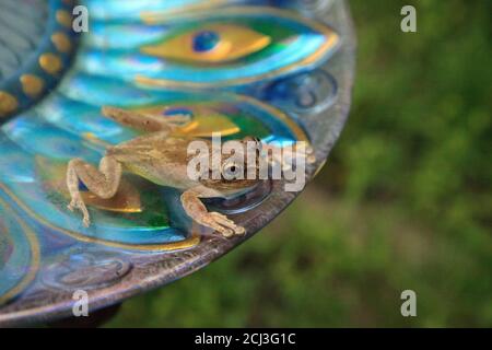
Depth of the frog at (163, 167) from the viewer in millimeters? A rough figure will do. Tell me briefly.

Roughly 255 mm from the viewpoint.

